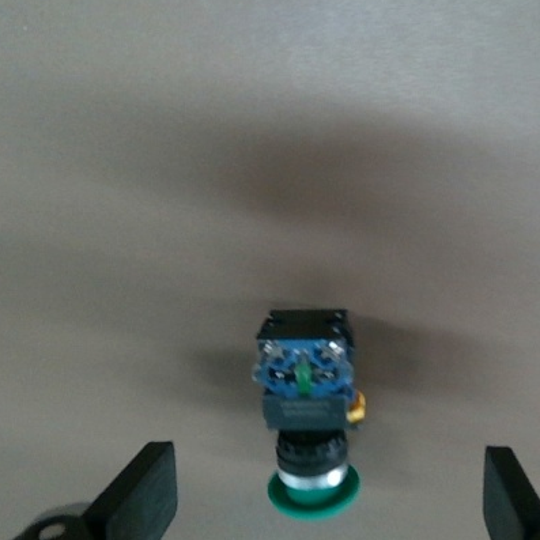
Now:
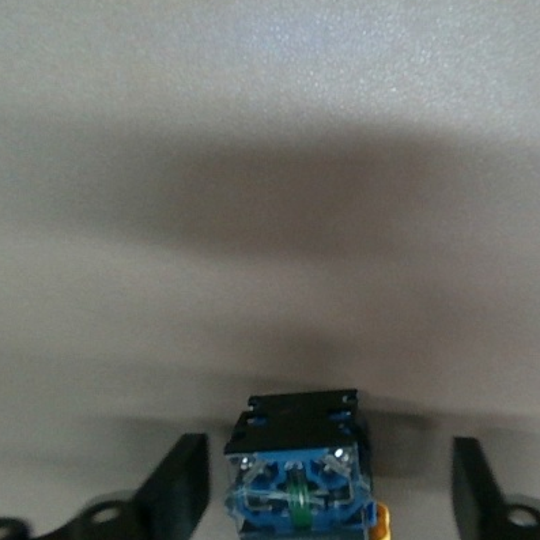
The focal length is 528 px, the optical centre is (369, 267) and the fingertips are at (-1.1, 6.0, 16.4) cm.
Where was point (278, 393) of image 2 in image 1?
[290, 309]
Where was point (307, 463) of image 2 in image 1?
[311, 350]
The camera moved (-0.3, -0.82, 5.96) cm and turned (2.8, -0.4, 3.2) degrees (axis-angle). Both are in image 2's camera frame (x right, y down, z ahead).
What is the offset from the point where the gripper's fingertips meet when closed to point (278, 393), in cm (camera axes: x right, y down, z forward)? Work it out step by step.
Same point in image 1: (290, 309)
Lens distortion: small
Corrected for the turn = (290, 309) rotated by (-2.8, 0.4, -3.2) degrees = (297, 339)
Disparity in y = 339 - 393 = -54 px
Pixels from centre = 339 - 267 = 72 px
Depth = (focal length * move down - pixels from centre * move ahead) / disparity = (528 * (-0.82) - 72 * 5.96) / (-54) = (-432.96 - 429.12) / (-54) = -862.08 / (-54) = 16.0 cm
Right of the camera = (x - centre x) * depth / focal length = (278 - 369) * 16.0 / 528 = -2.8 cm
Down from the camera = (y - centre y) * depth / focal length = (393 - 267) * 16.0 / 528 = 3.8 cm
Offset = (right, down, depth) - fingertips = (-2.8, 3.8, 16.0) - (-1.1, 6.0, 16.4) = (-1.7, -2.2, -0.4) cm
If I closed now, would that point be between the fingertips? no
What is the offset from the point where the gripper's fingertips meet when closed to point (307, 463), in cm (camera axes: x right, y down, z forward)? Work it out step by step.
Same point in image 1: (311, 350)
Lens distortion: small
Corrected for the turn = (311, 350) rotated by (-2.8, 0.4, -3.2) degrees = (320, 380)
Disparity in y = 380 - 463 = -83 px
Pixels from centre = 380 - 267 = 113 px
Depth = (focal length * move down - pixels from centre * move ahead) / disparity = (528 * (-0.82) - 113 * 5.96) / (-83) = (-432.96 - 673.48) / (-83) = -1106.44 / (-83) = 13.3 cm
Right of the camera = (x - centre x) * depth / focal length = (307 - 369) * 13.3 / 528 = -1.6 cm
Down from the camera = (y - centre y) * depth / focal length = (463 - 267) * 13.3 / 528 = 4.9 cm
Offset = (right, down, depth) - fingertips = (-1.6, 4.9, 13.3) - (-1.1, 6.0, 16.4) = (-0.5, -1.1, -3.1) cm
If I closed now, would that point be between the fingertips? maybe
